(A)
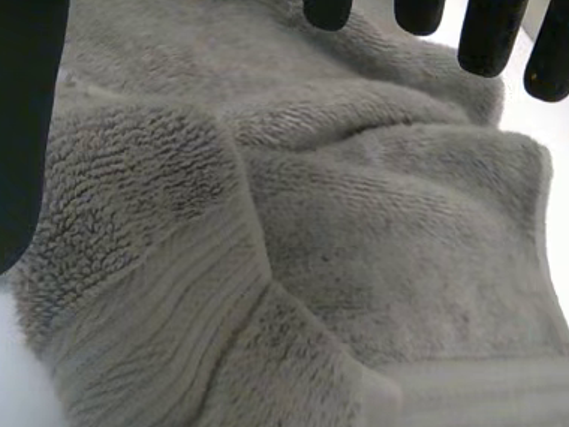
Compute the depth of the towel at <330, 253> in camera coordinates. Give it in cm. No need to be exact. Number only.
24
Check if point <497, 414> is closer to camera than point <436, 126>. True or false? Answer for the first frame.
true
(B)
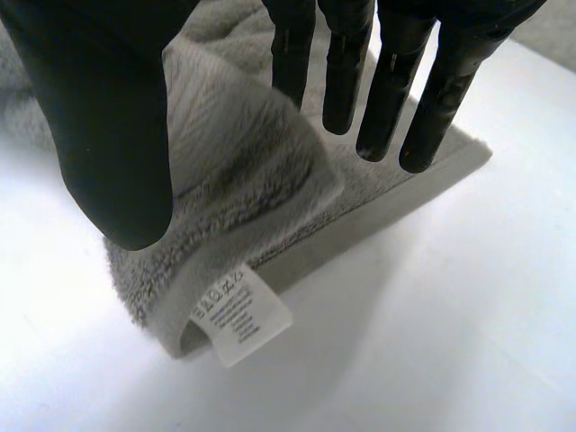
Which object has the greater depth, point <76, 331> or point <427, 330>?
point <427, 330>
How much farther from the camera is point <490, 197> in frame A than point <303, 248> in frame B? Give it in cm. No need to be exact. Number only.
12
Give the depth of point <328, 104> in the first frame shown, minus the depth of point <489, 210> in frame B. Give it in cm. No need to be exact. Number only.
4
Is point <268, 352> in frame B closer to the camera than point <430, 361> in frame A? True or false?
true
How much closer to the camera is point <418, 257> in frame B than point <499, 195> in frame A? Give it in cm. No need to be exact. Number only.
11
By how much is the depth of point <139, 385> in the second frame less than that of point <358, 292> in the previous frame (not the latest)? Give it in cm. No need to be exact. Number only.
9
